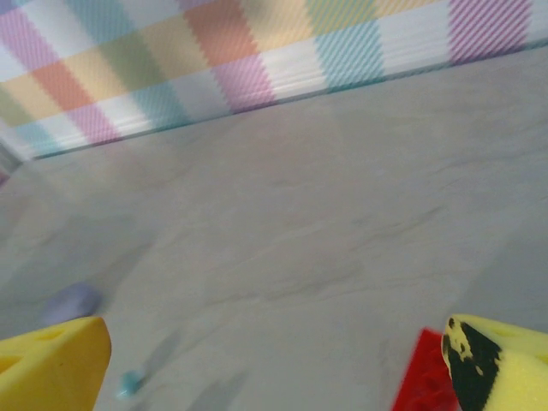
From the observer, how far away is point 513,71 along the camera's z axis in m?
0.404

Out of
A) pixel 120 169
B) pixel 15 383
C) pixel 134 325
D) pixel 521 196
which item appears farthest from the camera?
pixel 120 169

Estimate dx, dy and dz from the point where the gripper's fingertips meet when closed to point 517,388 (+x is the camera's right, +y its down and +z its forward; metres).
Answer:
(0.048, 0.001, -0.026)

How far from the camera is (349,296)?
0.288 metres

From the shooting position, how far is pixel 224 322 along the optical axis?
1.034ft

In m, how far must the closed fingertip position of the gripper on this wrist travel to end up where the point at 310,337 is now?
0.200

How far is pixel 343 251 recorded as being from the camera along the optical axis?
0.320 m

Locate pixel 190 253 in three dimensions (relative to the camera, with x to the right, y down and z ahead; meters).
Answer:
(-0.092, 0.055, 0.391)

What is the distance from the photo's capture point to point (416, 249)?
295 mm

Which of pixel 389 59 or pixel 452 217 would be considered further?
pixel 389 59

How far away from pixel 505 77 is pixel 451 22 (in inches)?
4.08

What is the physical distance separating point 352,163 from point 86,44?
1.602ft

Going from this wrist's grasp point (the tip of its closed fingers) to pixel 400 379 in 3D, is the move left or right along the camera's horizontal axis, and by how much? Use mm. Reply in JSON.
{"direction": "right", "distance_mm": 90}

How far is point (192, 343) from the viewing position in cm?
31.2

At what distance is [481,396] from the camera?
7.8cm

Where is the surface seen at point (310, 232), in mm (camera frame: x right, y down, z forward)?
(42, 27, 350)

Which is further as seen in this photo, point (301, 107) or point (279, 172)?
point (301, 107)

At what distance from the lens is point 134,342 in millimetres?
336

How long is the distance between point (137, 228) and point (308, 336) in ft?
0.960

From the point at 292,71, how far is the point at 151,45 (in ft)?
0.758

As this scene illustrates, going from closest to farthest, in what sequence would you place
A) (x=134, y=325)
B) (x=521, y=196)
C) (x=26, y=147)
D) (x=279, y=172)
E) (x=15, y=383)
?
(x=15, y=383) → (x=521, y=196) → (x=134, y=325) → (x=279, y=172) → (x=26, y=147)

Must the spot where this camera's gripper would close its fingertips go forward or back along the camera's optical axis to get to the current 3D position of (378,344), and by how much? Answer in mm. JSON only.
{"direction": "forward", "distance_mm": 162}

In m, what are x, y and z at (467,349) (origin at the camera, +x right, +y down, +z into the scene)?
(0.049, 0.035, 0.082)

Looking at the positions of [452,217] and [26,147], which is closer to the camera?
[452,217]

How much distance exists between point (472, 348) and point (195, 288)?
0.306 metres

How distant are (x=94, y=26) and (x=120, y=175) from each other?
0.240 metres

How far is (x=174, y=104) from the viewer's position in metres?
0.615
